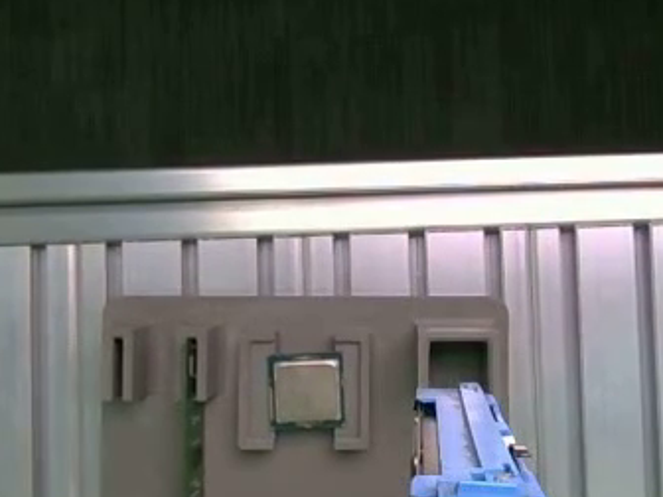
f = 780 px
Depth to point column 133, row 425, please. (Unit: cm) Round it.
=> Roughly 41 cm.
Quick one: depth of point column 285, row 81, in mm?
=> Roughly 1240 mm.
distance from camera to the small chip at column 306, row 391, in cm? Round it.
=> Roughly 39 cm.
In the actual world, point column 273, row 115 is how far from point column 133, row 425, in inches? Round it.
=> Roughly 35 in.
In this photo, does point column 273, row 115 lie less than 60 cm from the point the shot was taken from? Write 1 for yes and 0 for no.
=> 0
